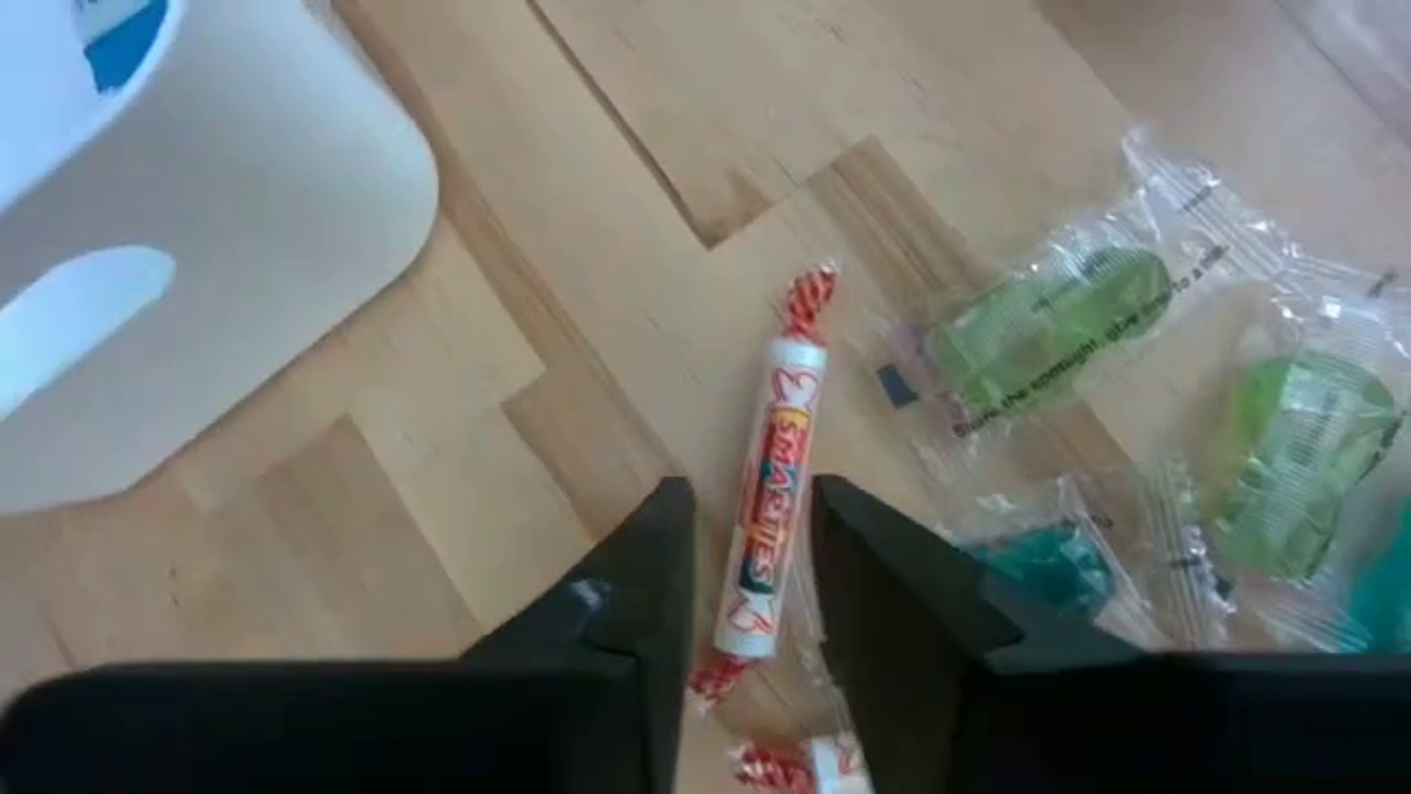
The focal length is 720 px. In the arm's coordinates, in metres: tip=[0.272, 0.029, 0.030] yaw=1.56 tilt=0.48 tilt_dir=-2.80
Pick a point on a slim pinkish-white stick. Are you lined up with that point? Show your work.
Slim pinkish-white stick: pixel (777, 519)
Where the gripper would land: (784, 499)
Error right in the picture ≈ -0.001 m
Error up in the picture ≈ -0.004 m
Picture right, in the arm's axes = (cos(yaw), sin(yaw)) = (cos(1.56), sin(1.56)) = (0.011, 1.000)
Picture up, in the arm's axes = (-sin(yaw), cos(yaw)) = (-1.000, 0.011)
Move = error right × picture right + error up × picture up = -0.001 × (0.011, 1.000) + (-0.004) × (-1.000, 0.011) = (0.004, -0.001) m
Goal = tip + move = (0.272, 0.029) + (0.004, -0.001) = (0.276, 0.028) m
Length of the move = √(0.004² + (-0.001)²) = 0.004 m
Lined up (within 0.02 m)? 0.004 < 0.02, so yes
